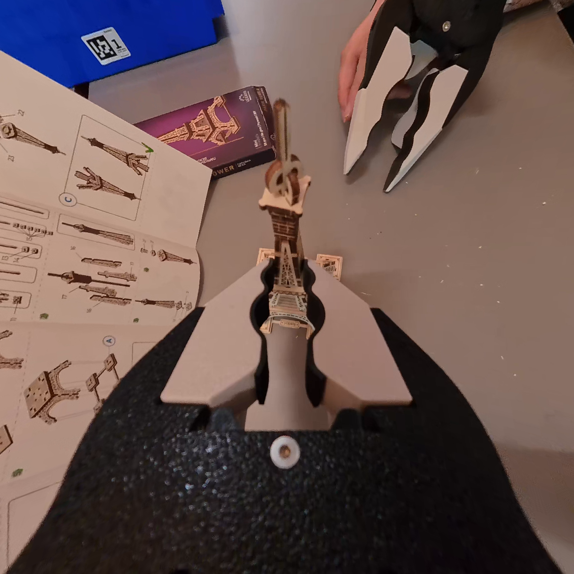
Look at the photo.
**Need to know the nearer one: the point at x=487, y=369 or the point at x=386, y=372.**
the point at x=386, y=372

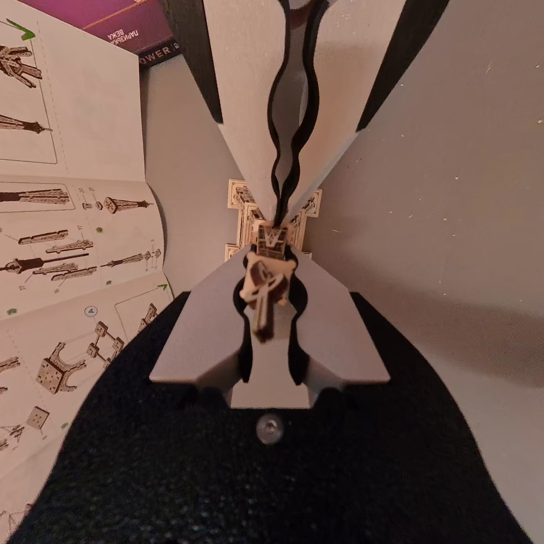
**Need to know the nearer one: the point at x=539, y=332 or the point at x=475, y=1.**
the point at x=475, y=1

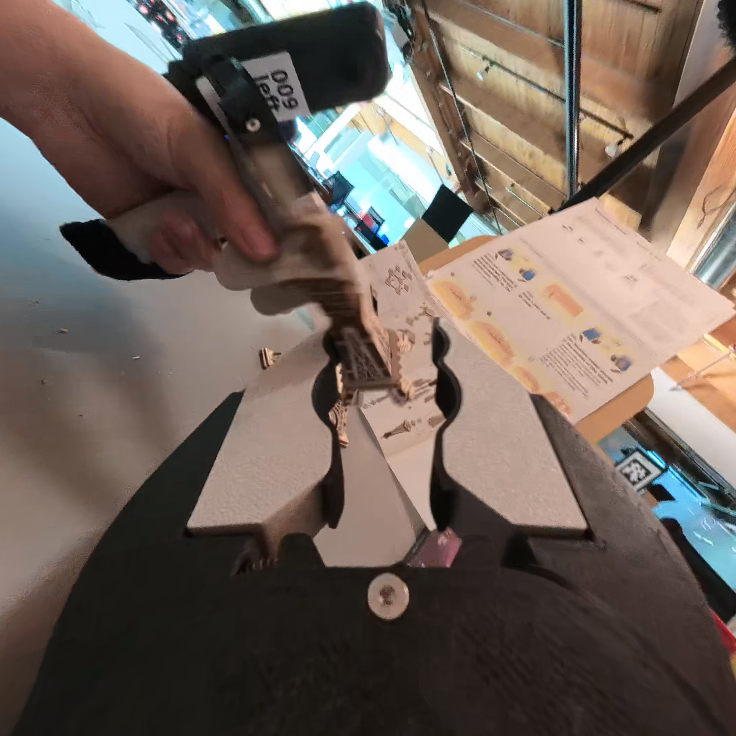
**Need to know the nearer one: the point at x=171, y=387 or the point at x=292, y=381.**
the point at x=292, y=381

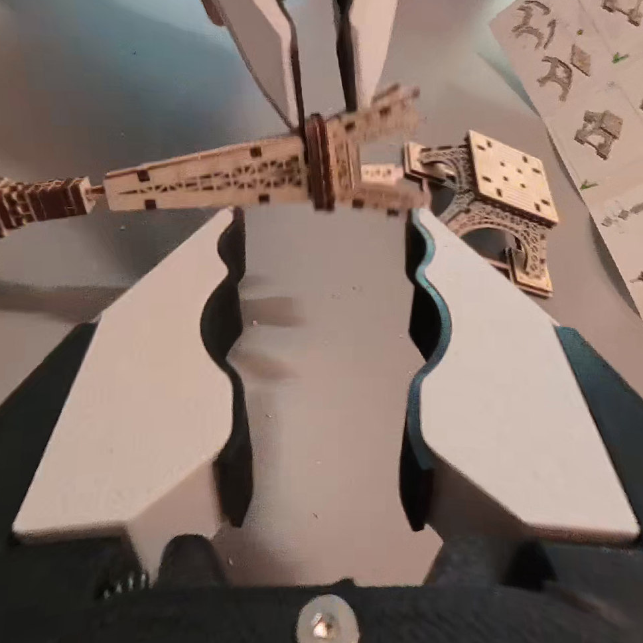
**Need to know the nearer one: the point at x=562, y=206 or the point at x=629, y=414.**
the point at x=629, y=414

